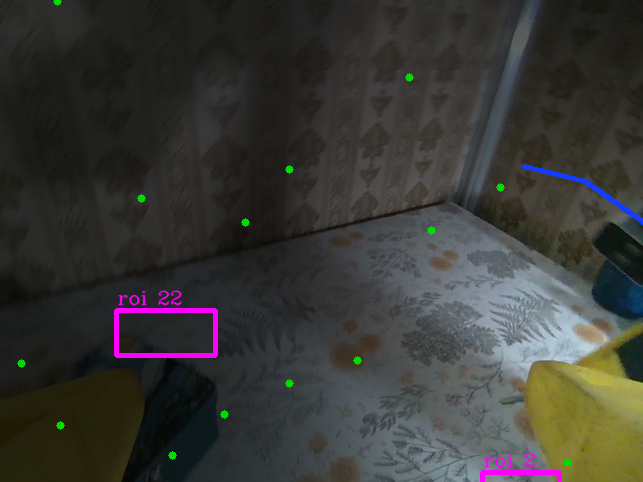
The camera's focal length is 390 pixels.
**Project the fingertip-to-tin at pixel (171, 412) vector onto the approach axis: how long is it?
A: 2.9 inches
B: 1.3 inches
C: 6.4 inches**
C: 6.4 inches

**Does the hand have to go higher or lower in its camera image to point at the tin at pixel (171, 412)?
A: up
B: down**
B: down

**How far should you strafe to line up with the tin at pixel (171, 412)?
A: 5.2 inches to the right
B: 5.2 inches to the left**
B: 5.2 inches to the left

